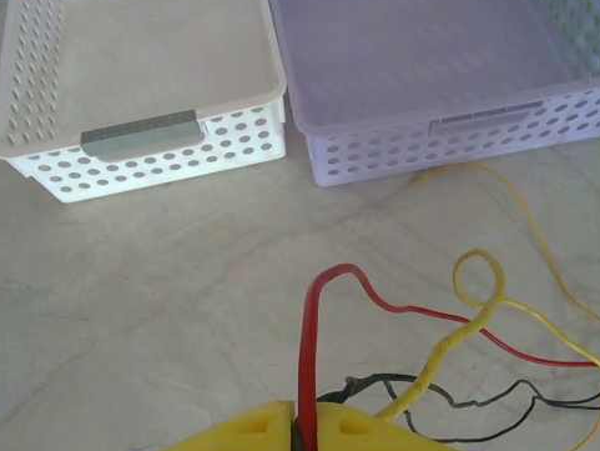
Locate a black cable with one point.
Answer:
(495, 399)

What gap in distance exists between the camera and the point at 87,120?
44.5 cm

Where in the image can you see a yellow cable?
[475,301]

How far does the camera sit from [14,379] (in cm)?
33.8

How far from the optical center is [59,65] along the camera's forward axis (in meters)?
0.463

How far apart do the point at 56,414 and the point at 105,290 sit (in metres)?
0.091

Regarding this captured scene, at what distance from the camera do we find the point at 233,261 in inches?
14.47

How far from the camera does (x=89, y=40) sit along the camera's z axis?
1.629ft

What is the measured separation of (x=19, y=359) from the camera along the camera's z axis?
345 millimetres

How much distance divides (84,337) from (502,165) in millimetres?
342

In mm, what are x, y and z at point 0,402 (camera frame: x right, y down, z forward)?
(-207, 122, 331)

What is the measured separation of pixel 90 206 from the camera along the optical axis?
404mm

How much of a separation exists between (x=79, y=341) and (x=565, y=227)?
14.30 inches

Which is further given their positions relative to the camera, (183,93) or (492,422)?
(183,93)

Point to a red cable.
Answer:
[311, 342]

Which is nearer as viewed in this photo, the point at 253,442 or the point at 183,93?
the point at 253,442

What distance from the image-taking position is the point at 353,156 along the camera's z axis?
354mm

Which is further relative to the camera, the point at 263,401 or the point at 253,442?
the point at 263,401

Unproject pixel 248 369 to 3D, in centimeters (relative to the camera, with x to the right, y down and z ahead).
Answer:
(-3.4, 9.7, 32.8)

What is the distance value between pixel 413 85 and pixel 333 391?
0.271 m
